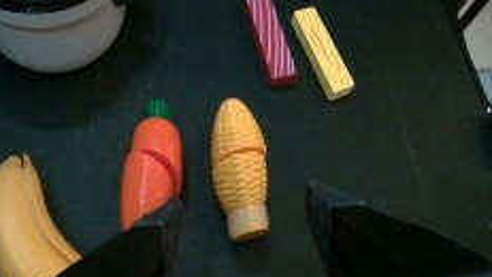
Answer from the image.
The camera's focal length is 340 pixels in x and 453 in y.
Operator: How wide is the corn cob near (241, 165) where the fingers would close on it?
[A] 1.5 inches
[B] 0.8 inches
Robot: [A]
